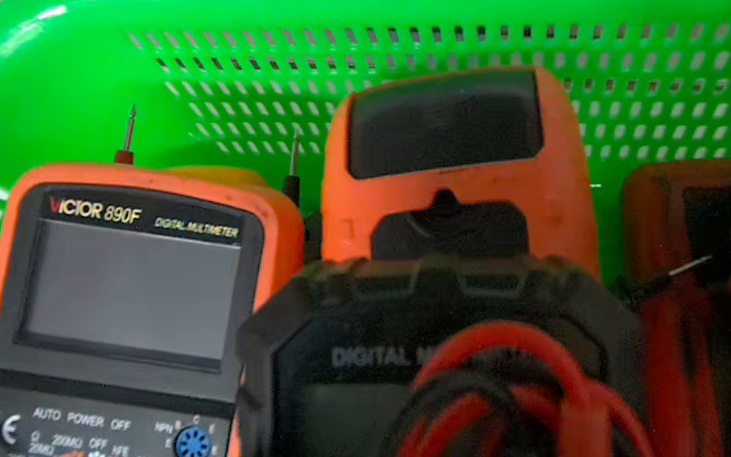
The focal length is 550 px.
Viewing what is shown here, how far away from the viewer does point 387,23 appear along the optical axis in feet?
0.572

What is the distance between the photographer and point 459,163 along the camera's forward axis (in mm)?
145

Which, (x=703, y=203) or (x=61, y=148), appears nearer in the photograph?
(x=703, y=203)

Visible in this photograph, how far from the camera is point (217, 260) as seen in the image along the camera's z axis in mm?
153

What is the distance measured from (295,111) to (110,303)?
99mm

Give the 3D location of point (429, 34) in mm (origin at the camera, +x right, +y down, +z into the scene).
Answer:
(22, -60, 175)

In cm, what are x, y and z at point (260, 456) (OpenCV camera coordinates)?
(-1.6, 3.4, 9.3)

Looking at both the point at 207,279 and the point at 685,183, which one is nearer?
the point at 207,279

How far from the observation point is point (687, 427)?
15.8 cm

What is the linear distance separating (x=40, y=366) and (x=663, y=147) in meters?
0.214

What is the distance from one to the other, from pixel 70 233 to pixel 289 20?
87mm

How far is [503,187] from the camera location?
0.139 meters

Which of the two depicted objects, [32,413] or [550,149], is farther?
[32,413]

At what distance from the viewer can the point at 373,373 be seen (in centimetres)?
9.2

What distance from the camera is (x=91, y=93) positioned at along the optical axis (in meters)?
0.220

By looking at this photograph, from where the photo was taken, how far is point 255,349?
98mm

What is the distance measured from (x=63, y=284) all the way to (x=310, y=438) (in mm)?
99
